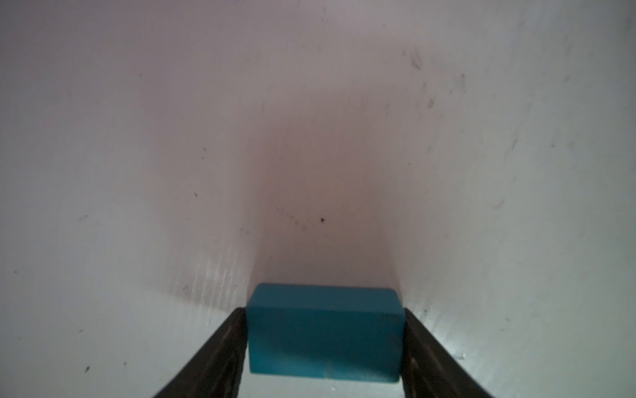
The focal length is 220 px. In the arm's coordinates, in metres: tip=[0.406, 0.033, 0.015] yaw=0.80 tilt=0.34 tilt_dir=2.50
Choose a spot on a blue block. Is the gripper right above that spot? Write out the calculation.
Blue block: at (325, 345)
Going straight down, the gripper lands at: (319, 321)
Gap right in the image ≈ 0.004 m
Gap up in the image ≈ 0.001 m
Image right, in the arm's axes = (cos(yaw), sin(yaw)) = (cos(0.80), sin(0.80)) = (0.697, 0.717)
Image up, in the arm's axes = (-sin(yaw), cos(yaw)) = (-0.717, 0.697)
Move = gap right * image right + gap up * image up = 0.004 * (0.697, 0.717) + 0.001 * (-0.717, 0.697) = (0.002, 0.004) m
New position = tip + move = (0.406, 0.033) + (0.002, 0.004) = (0.408, 0.037) m
Distance to move = sqrt(0.002^2 + 0.004^2) = 0.004 m
Lined up (within 0.02 m)? 0.004 < 0.02, so yes
